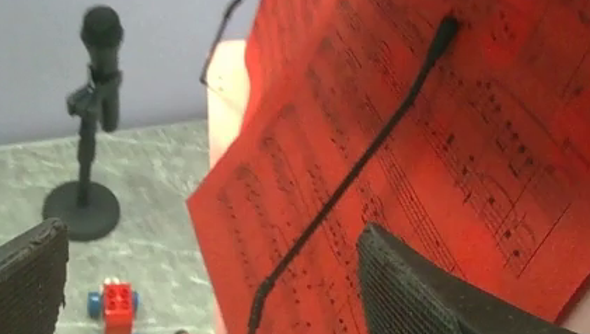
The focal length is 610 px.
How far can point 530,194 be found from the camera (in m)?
0.148

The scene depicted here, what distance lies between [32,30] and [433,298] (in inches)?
34.31

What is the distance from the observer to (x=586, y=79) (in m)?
0.139

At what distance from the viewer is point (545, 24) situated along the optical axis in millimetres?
153

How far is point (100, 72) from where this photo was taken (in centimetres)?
70.8

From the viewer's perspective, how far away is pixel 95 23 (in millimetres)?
652

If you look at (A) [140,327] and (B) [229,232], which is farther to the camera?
(A) [140,327]

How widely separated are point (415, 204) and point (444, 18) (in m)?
0.057

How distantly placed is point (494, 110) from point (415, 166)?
36 mm

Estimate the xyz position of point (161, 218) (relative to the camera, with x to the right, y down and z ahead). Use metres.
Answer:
(-0.201, 0.076, 0.898)

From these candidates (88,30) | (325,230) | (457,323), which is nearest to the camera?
(457,323)

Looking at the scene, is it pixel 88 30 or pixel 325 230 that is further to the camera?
pixel 88 30

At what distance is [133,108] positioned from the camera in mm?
1043

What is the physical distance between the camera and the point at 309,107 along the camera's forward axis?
0.270 m

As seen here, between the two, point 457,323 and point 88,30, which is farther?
point 88,30

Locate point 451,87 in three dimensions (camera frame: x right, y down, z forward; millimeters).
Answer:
(46, -23, 184)

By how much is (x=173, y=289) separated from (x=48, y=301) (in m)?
0.704

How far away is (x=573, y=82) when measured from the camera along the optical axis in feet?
0.467

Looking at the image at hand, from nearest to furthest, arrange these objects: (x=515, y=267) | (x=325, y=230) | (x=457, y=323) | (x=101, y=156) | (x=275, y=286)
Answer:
(x=457, y=323) < (x=515, y=267) < (x=325, y=230) < (x=275, y=286) < (x=101, y=156)

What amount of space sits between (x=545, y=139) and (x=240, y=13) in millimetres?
921

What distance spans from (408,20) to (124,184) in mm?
778

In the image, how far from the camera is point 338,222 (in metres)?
0.232

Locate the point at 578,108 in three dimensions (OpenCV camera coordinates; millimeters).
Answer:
(62, -13, 140)
